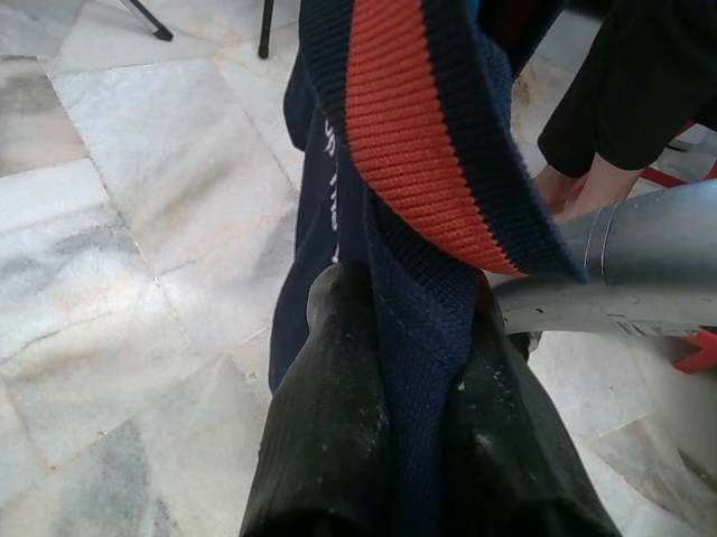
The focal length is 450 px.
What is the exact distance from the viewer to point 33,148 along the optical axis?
859mm

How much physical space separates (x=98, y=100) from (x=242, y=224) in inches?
16.32

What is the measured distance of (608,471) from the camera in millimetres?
791

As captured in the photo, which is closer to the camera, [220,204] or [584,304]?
[584,304]

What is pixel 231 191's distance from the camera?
0.883 m

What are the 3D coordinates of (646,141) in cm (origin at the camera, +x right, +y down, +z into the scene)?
(38.6, -17.4, 59.9)

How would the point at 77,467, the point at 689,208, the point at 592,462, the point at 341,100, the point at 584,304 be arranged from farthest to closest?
the point at 592,462
the point at 77,467
the point at 584,304
the point at 689,208
the point at 341,100

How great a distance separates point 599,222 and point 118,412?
2.380 feet

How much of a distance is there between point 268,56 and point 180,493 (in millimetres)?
900

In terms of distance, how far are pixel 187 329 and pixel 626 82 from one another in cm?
74.9

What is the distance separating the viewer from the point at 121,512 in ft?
2.167

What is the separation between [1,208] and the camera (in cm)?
80.5

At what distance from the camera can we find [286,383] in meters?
0.063

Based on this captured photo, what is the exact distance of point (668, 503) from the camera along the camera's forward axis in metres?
0.795

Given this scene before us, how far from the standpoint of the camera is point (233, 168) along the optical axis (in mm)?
904

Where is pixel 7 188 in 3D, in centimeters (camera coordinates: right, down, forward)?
(-65.1, -15.2, 82.1)

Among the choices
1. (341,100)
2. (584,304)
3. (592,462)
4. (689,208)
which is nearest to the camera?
(341,100)

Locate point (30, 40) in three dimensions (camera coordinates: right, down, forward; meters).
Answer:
(-0.701, -0.490, 0.949)

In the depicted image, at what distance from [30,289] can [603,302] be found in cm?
85.4

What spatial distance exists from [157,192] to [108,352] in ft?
1.024

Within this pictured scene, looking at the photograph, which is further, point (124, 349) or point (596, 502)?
point (124, 349)

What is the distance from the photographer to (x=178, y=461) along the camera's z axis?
27.56 inches

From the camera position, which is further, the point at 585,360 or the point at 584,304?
the point at 585,360
